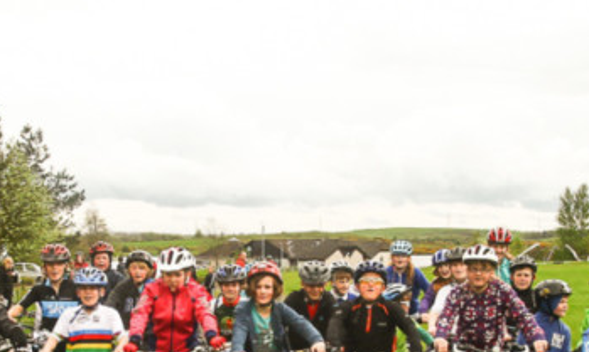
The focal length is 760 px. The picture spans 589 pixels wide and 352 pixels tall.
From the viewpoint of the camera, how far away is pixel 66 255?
9626 millimetres

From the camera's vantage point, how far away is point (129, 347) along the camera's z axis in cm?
667

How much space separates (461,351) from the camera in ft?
23.0

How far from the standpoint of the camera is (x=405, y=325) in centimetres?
695

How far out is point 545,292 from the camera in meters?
8.20

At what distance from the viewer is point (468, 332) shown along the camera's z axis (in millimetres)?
7324

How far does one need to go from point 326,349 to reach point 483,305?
64.5 inches

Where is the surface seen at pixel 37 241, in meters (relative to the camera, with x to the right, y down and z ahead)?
(-17.05, 4.36, 49.21)

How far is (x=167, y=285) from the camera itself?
24.8 ft

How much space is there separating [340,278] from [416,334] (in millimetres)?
3732

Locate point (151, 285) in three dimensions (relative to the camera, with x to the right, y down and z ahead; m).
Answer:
(-1.44, 1.10, 7.50)

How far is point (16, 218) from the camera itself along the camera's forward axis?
4582 cm

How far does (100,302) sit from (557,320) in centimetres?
479

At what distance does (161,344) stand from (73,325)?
0.90 metres

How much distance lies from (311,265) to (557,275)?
56.3 meters

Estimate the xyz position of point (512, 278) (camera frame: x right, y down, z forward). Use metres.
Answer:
(2.47, 1.19, 8.97)

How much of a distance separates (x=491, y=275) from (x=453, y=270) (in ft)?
7.23

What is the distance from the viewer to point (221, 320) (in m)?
8.47
